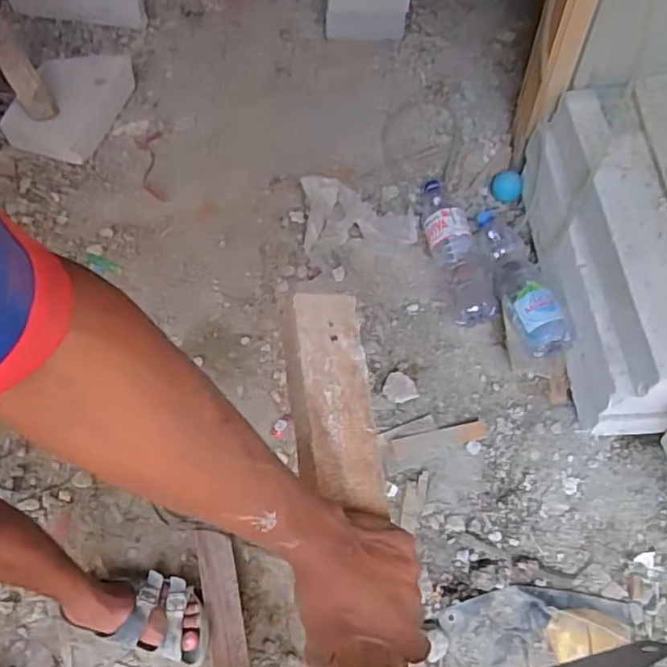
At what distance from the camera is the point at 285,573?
97.7 centimetres

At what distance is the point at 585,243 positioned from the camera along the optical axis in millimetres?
1077

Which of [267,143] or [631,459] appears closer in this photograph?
[631,459]

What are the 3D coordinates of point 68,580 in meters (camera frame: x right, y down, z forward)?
(-0.374, 0.348, 0.810)

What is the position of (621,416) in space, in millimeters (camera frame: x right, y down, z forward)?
(483, 142, 1015)

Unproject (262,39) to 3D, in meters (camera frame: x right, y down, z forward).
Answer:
(-0.187, -0.760, 1.670)

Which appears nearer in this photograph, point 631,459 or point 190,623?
point 190,623

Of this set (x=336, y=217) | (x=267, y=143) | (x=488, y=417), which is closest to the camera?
(x=488, y=417)

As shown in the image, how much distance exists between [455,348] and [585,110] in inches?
19.60

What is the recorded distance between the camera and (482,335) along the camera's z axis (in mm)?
1219

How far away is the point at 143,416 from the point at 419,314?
1004 millimetres

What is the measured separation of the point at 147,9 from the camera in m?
1.761

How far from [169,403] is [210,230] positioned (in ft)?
3.704

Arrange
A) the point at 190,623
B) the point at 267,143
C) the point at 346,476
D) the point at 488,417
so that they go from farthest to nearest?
the point at 267,143 > the point at 488,417 > the point at 190,623 > the point at 346,476

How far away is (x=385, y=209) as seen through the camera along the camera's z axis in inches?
53.31

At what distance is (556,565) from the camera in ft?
3.222

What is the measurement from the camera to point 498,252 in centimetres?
120.4

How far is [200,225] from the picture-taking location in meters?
1.384

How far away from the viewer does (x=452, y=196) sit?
137.9 cm

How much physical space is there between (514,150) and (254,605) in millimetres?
1081

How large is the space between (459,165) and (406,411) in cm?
60.2

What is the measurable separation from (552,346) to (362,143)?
696 millimetres

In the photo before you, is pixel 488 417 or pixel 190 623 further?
pixel 488 417
